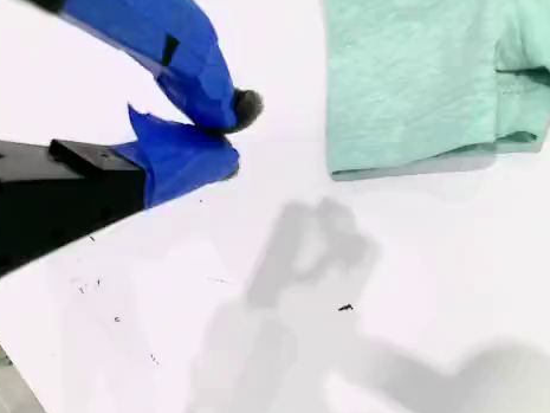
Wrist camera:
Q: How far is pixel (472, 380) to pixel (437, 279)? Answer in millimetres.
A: ~31 millimeters
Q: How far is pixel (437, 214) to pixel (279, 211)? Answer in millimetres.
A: ~53 millimeters
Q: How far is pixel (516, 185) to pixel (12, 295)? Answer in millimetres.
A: ~245 millimeters
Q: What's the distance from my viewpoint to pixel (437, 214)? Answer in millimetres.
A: ~144 millimeters
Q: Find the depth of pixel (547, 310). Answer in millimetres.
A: ~133 millimeters
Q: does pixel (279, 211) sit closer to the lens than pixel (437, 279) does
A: no
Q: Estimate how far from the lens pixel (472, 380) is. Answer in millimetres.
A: ~142 millimeters
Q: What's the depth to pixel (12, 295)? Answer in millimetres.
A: ~247 millimeters
